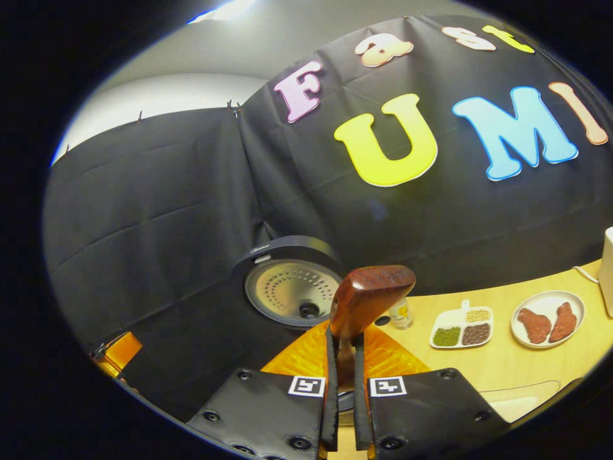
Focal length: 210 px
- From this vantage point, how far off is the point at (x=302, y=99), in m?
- 0.748 m from the camera.
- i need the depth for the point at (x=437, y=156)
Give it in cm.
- About 48.8 cm.
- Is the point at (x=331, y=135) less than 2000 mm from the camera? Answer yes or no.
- yes
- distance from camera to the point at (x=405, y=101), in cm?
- 48.6 cm, roughly.
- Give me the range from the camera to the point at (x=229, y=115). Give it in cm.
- It's roughly 115.8 cm from the lens.
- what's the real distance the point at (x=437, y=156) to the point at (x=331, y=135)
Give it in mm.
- Roughly 411 mm.
